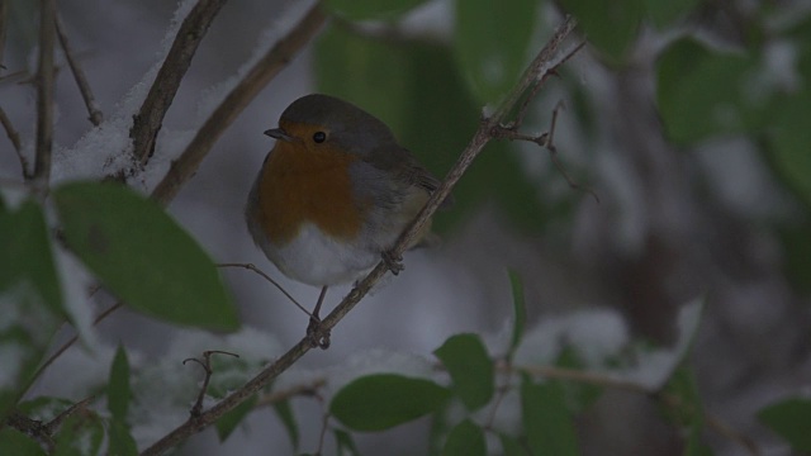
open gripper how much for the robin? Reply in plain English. Approximately 8.2 centimeters.
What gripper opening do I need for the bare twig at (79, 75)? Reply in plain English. roughly 0.4 centimeters
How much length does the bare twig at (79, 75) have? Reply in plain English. It's about 4.6 centimeters long.
